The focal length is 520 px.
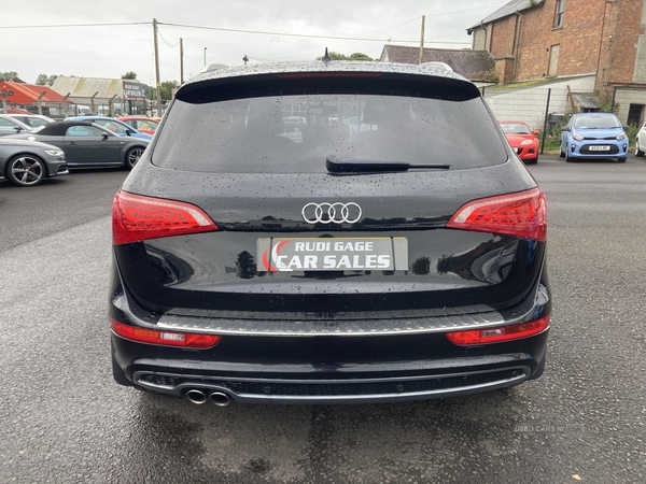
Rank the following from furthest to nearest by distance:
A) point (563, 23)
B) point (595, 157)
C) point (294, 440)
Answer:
point (563, 23) > point (595, 157) > point (294, 440)

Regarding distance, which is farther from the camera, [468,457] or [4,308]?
[4,308]

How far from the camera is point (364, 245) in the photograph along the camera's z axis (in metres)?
1.97

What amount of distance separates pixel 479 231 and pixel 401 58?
4719 cm

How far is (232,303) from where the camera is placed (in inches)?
79.1

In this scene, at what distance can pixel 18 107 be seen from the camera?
57.1 meters

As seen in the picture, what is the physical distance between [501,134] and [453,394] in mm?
1156

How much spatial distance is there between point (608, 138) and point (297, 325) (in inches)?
723

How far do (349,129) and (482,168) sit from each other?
58 centimetres

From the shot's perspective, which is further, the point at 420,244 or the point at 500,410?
the point at 500,410

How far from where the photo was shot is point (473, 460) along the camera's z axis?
2.25m

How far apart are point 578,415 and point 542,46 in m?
36.4

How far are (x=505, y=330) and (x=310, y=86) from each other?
52.0 inches

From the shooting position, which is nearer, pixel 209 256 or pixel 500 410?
pixel 209 256

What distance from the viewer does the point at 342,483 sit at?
2119mm

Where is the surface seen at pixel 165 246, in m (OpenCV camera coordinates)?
(-0.62, 0.02, 2.03)

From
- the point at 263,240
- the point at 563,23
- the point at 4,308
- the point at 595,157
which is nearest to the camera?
the point at 263,240

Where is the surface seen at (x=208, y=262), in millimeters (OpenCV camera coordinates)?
(-443, 81, 2002)

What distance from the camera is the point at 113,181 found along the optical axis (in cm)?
1270

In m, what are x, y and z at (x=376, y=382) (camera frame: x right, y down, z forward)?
(0.21, 0.55, 2.02)

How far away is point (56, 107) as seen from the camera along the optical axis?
54.5m

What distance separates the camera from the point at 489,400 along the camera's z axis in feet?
9.02

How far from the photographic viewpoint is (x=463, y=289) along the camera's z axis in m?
2.03
